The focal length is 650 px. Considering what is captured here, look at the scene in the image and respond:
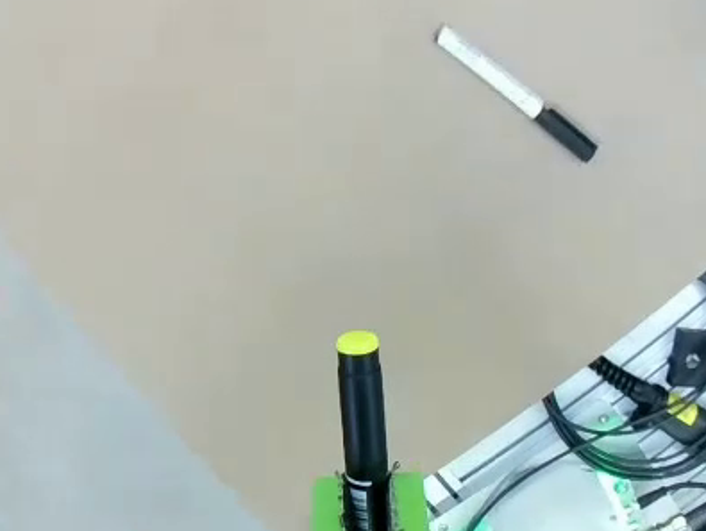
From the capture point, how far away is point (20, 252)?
0.490 m

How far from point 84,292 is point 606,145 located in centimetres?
41.7

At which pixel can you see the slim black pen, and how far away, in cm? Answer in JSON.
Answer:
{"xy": [363, 422], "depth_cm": 12.9}

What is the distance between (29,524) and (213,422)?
147.5cm

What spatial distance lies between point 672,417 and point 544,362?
9.10 inches

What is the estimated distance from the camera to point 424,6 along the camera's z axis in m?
0.428

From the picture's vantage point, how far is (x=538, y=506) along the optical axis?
0.593 metres

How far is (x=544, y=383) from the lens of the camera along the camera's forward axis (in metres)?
0.483

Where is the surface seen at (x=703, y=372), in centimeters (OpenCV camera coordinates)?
(36.6, 10.4, 60.1)

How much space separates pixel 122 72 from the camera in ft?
1.480

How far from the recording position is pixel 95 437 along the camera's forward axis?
1506 millimetres

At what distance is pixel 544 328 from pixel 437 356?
0.278 feet

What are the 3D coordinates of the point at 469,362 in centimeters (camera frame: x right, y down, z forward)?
(8.9, 7.2, 48.4)

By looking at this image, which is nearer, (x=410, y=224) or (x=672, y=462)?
(x=410, y=224)

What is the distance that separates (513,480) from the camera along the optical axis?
2.067ft

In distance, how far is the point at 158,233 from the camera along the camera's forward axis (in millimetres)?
478

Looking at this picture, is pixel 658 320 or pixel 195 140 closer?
pixel 195 140

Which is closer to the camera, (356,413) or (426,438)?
(356,413)
